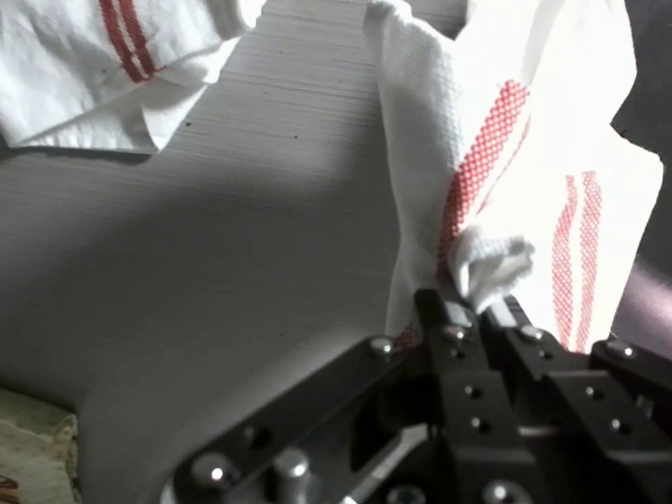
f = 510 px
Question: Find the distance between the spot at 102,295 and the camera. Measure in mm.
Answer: 440 millimetres

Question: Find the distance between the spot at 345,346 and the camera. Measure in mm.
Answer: 410 millimetres

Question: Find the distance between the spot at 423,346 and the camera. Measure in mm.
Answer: 129 millimetres

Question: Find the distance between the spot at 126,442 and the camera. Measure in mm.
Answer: 521 millimetres

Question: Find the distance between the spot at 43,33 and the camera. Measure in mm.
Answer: 324 millimetres

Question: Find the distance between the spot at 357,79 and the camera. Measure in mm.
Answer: 311 millimetres

